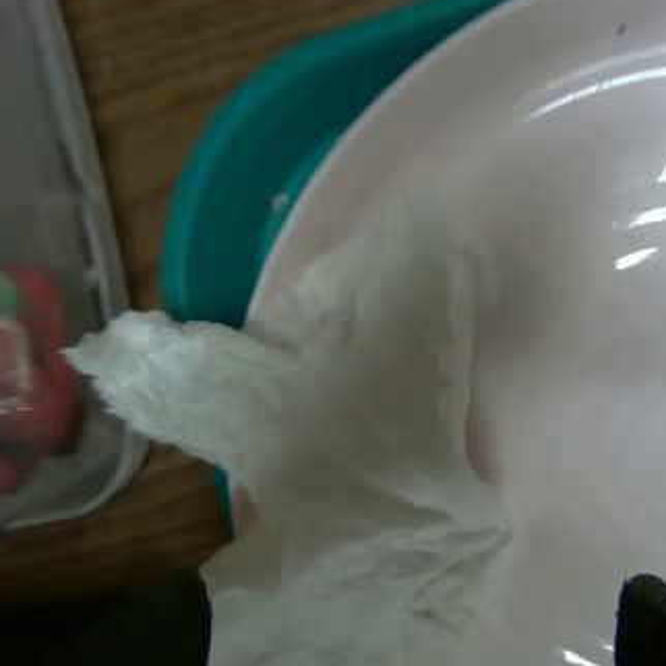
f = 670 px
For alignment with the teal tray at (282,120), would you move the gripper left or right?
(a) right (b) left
(b) left
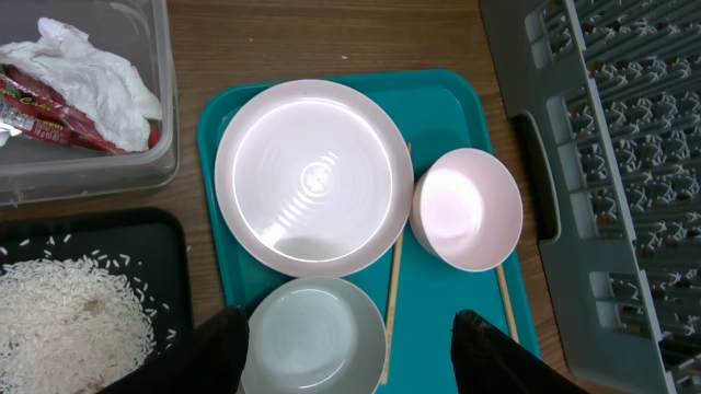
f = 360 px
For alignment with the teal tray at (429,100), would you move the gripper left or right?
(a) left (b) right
(b) right
